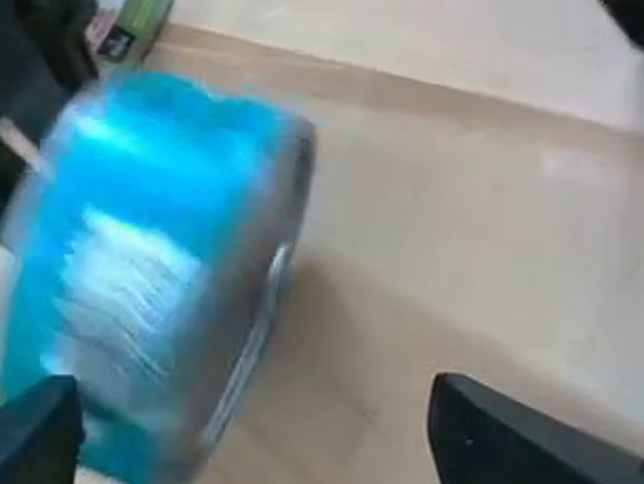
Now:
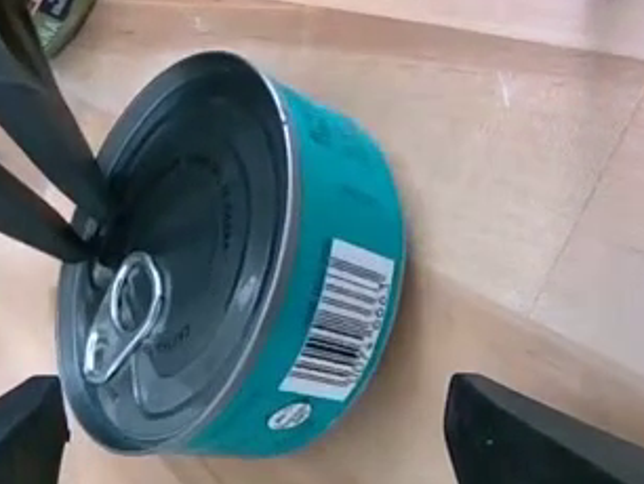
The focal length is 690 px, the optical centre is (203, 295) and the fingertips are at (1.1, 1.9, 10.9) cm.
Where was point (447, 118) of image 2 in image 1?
[491, 185]
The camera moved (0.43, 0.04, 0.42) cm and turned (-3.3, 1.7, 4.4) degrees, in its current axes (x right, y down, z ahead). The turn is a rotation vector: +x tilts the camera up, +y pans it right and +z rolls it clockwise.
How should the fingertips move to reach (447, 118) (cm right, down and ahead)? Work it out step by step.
Same point in image 1: (491, 185)
Lens distortion: small
With the camera's turn undone = (491, 185) rotated by (3.3, -1.7, -4.4) degrees = (460, 124)
Parallax in x = 460 - 447 = 13 px
Pixels from centre = 460 - 203 = 257 px
Depth = (focal length * move right - pixels from centre * move ahead) / parallax = (690 * 0.43 - 257 * 0.42) / 13 = (296.7 - 107.94) / 13 = 188.76 / 13 = 14.5 cm
Right of the camera = (x - centre x) * depth / focal length = (447 - 203) * 14.5 / 690 = 5.1 cm
Down from the camera = (y - centre y) * depth / focal length = (118 - 295) * 14.5 / 690 = -3.7 cm
From the fingertips = (right, down, depth) - fingertips = (5.1, -3.7, 14.5) - (1.1, 1.9, 10.9) = (4.0, -5.6, 3.6) cm
Between the fingers? no
